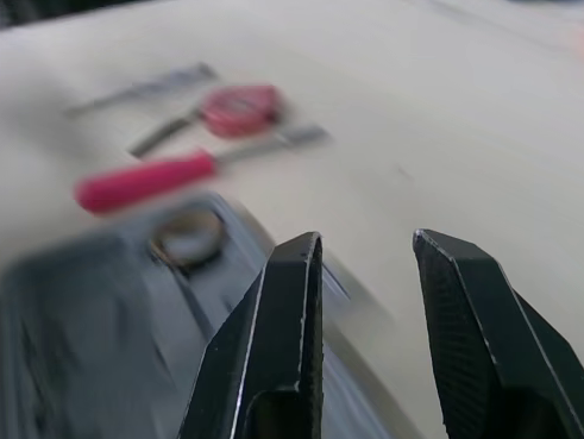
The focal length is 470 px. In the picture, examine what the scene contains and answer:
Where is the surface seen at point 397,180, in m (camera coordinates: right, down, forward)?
(0.069, -0.026, 0.303)

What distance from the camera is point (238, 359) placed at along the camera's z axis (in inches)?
2.50

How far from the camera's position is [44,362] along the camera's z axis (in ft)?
0.68

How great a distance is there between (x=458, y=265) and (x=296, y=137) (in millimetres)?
291

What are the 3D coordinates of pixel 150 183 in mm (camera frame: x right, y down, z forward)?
(-89, -23, 302)

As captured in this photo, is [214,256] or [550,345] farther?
[214,256]

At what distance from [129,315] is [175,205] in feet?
0.27

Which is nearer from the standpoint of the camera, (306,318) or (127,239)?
(306,318)

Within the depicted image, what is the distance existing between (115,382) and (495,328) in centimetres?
18.1

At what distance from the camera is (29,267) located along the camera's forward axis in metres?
0.25

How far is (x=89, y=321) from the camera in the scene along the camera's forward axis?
22.7cm

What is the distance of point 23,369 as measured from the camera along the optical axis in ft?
0.67

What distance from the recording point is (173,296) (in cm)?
23.5

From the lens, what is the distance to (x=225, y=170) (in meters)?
0.33

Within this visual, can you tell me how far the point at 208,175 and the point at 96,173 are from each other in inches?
3.39

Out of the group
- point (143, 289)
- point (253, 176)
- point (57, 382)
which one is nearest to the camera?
point (57, 382)

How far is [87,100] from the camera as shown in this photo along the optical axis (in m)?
0.43

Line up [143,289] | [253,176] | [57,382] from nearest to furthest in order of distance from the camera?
[57,382], [143,289], [253,176]

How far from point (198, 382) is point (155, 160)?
306 mm

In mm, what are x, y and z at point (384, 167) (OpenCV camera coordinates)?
(63, -36, 316)

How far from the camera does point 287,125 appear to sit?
36.9 centimetres

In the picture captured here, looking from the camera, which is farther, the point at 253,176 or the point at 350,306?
the point at 253,176

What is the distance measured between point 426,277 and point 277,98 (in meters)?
0.32
